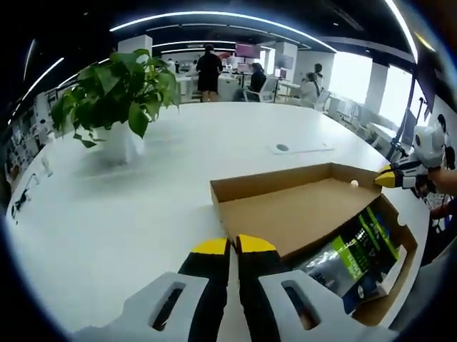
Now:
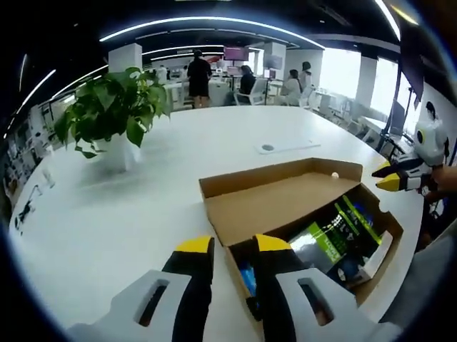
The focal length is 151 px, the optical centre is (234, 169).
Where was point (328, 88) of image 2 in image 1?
[338, 92]
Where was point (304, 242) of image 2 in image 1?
[327, 258]
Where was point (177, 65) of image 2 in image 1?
[187, 60]
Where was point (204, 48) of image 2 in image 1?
[215, 43]
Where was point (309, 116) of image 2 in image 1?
[323, 118]
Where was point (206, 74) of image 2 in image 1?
[217, 69]
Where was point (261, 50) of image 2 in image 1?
[272, 49]
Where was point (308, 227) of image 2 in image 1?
[332, 241]
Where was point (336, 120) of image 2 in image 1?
[344, 124]
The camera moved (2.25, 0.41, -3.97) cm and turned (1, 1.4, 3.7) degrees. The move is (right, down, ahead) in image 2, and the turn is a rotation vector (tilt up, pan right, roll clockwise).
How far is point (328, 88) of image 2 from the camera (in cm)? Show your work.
Match in image 1: (338, 92)
Lens distortion: too large to triangulate
Depth ≈ 405.1 cm
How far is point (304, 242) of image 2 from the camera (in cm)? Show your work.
Match in image 1: (327, 258)
Lens distortion: too large to triangulate
Depth ≈ 17.8 cm
